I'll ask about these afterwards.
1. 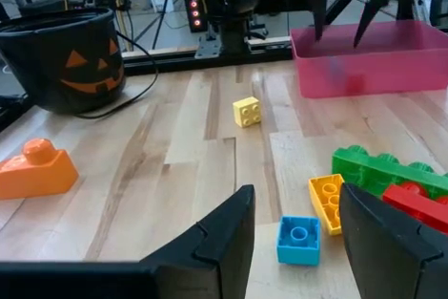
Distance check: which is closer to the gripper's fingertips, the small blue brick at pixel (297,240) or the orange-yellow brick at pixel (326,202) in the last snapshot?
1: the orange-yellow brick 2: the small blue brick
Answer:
2: the small blue brick
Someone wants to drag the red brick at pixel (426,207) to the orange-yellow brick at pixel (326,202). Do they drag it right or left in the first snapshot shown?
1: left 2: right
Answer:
1: left
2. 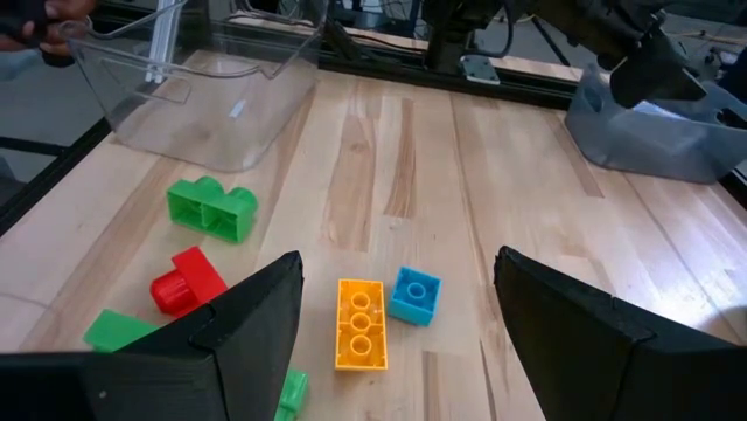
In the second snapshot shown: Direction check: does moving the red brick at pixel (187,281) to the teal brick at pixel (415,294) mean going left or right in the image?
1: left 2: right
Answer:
2: right
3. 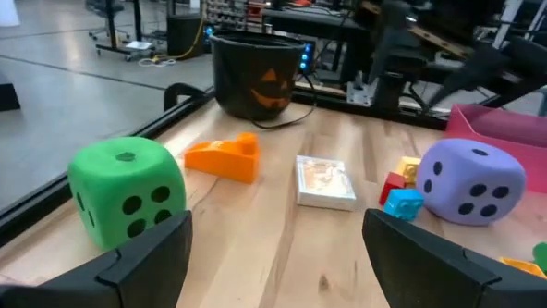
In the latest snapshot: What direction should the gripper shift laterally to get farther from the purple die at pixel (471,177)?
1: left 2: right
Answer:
1: left
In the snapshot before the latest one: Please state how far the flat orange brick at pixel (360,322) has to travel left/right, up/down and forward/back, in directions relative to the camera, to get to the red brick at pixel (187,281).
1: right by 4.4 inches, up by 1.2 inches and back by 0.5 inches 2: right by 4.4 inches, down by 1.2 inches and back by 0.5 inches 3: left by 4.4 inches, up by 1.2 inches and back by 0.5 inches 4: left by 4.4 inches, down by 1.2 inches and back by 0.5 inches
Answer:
3: left by 4.4 inches, up by 1.2 inches and back by 0.5 inches
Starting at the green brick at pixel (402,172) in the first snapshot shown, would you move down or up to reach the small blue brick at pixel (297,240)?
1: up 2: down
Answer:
2: down
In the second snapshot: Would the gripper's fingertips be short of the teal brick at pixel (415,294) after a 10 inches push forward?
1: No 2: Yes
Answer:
1: No
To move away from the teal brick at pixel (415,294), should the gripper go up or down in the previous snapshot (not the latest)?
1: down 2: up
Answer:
2: up
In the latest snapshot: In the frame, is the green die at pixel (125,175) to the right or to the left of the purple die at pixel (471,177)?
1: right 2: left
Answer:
2: left
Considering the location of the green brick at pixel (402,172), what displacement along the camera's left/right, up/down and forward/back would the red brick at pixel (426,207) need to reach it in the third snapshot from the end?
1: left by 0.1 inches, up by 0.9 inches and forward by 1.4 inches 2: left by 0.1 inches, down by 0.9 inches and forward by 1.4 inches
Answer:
1: left by 0.1 inches, up by 0.9 inches and forward by 1.4 inches
